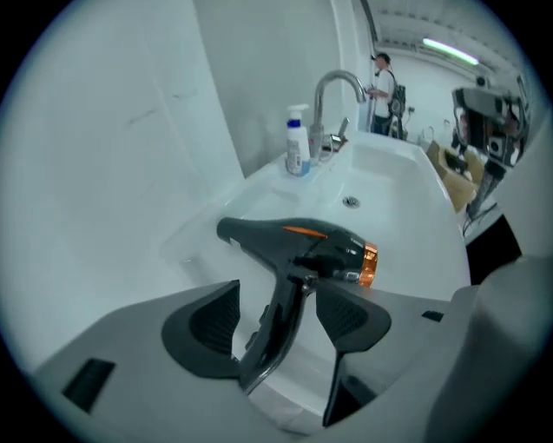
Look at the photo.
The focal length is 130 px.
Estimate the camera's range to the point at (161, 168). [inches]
6.0in
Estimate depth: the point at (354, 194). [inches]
18.1in
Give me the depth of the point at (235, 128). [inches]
14.1in
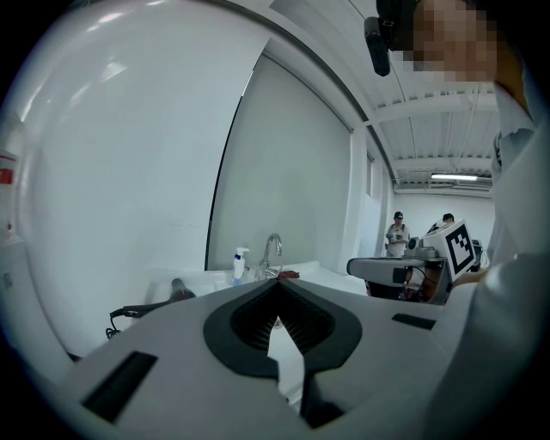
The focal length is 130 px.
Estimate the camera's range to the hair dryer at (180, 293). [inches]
11.1in
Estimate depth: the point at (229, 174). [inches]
27.1in
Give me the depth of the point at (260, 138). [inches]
30.8in
